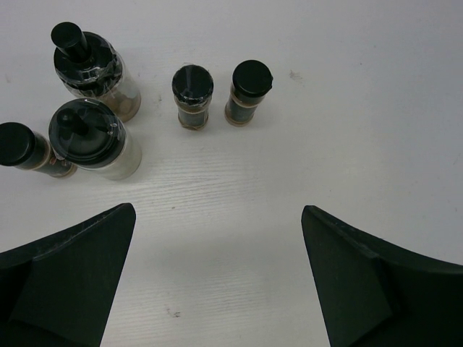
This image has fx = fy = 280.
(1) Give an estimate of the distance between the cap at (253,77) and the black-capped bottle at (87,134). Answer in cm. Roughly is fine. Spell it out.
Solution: Seventeen centimetres.
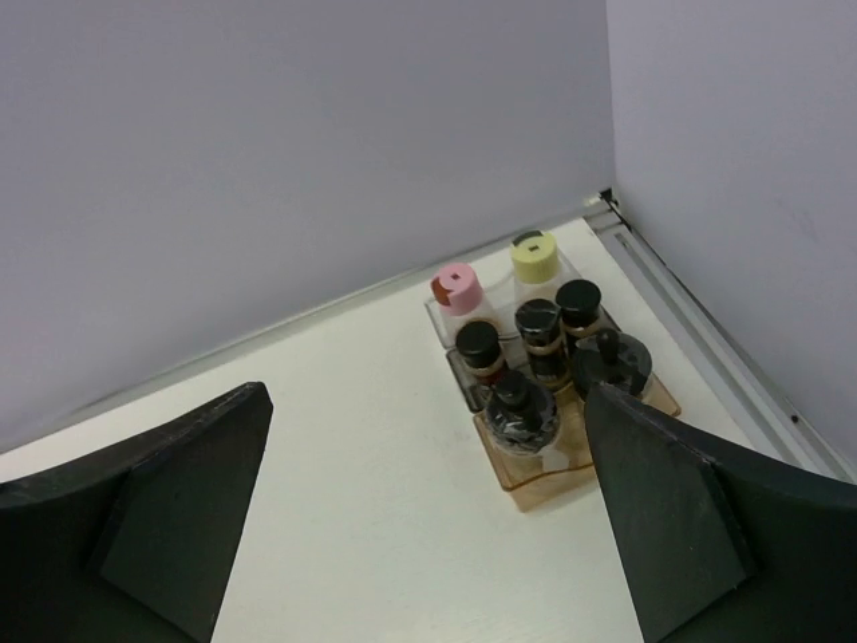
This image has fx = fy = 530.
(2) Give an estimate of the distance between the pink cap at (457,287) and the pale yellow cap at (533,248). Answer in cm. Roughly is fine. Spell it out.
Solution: Eight centimetres.
